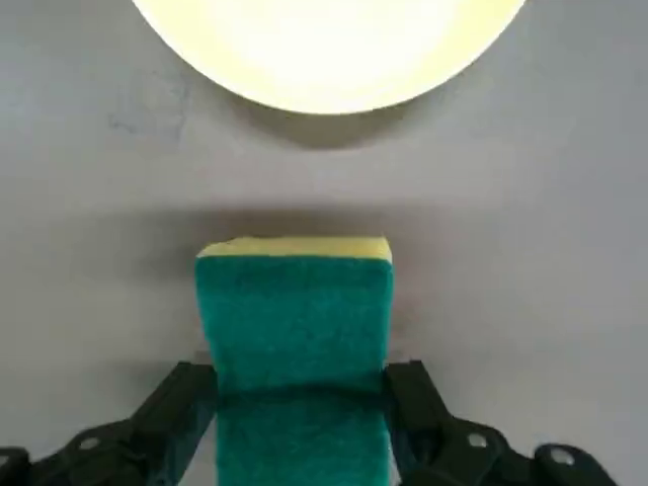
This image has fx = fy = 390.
Operator: camera to the sponge at 294,315 distance pls
(Unit: inches) No need to be exact. Just the number.
Robot: 5
Operator: Report the depth value at the spot at pixel 163,293. (Unit: inches) No need to be exact. Just the number.
Robot: 7
Operator: Depth estimate for the spot at pixel 46,39, please. (Unit: inches) No need to be exact. Just the number.
Robot: 6
